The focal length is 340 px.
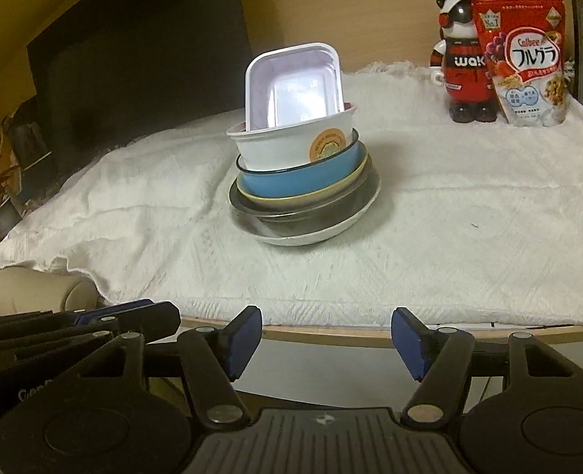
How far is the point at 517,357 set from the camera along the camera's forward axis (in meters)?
0.066

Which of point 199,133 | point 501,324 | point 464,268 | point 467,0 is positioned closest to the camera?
point 501,324

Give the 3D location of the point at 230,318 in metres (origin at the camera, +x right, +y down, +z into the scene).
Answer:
(-0.062, 0.081, 0.333)

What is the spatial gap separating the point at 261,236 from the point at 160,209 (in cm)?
25.2

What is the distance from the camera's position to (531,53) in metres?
0.419

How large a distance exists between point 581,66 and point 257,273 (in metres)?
0.676

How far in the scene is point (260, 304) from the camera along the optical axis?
0.333 meters

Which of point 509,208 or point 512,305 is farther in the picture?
point 509,208

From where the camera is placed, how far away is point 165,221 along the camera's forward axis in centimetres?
51.2

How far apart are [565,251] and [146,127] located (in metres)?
0.830

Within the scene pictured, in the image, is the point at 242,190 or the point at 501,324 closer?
the point at 501,324

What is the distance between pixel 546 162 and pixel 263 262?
419 mm

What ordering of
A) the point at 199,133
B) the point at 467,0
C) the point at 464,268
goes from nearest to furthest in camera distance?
the point at 464,268 → the point at 467,0 → the point at 199,133

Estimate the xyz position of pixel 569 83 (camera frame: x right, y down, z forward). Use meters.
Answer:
(0.537, -0.306, 0.456)

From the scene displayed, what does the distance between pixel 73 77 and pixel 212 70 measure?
0.447 metres

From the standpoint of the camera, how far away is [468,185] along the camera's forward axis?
39.2 cm

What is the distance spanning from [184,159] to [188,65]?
20.4cm

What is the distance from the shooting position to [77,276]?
1.335 ft

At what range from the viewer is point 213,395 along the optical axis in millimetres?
64

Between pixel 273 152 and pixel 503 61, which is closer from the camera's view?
pixel 273 152

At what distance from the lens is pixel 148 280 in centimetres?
40.8

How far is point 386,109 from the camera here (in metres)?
0.601

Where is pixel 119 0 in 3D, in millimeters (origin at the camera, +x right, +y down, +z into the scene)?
(-407, -529, 568)
